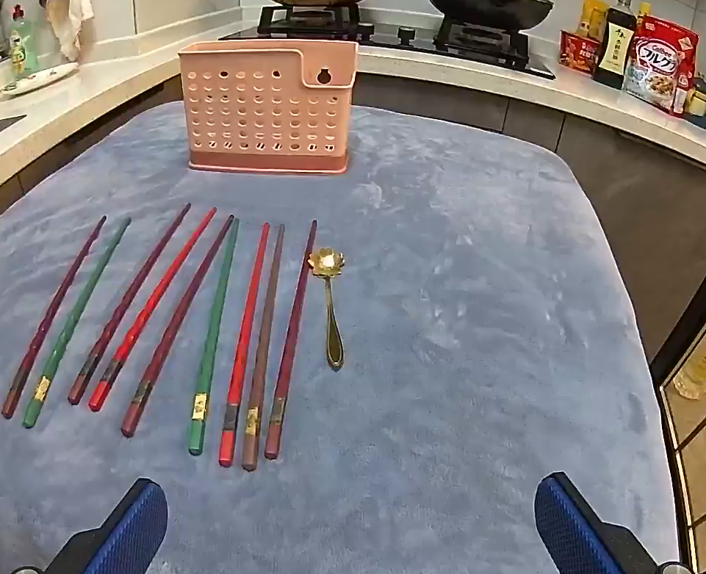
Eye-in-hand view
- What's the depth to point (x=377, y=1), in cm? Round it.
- 123 cm from the camera.
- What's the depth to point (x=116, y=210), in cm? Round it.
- 43 cm from the camera.
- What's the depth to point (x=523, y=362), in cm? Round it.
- 31 cm from the camera.
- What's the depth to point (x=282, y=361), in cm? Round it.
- 29 cm from the camera.
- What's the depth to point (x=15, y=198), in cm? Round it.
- 51 cm from the camera.
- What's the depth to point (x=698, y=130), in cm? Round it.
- 85 cm from the camera.
